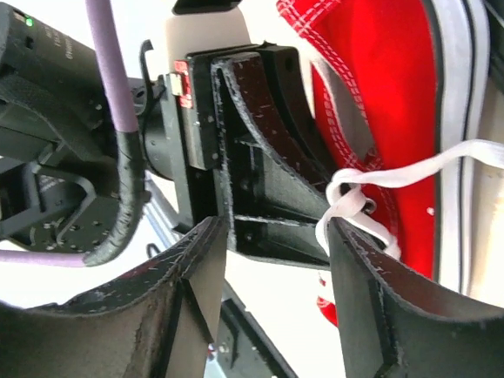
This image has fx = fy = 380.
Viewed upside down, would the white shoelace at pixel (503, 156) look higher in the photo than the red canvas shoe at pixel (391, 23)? yes
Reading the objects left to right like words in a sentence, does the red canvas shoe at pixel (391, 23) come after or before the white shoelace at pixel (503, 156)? before
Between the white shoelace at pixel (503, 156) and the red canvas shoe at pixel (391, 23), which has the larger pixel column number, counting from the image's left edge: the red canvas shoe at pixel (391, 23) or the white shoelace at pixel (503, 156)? the white shoelace
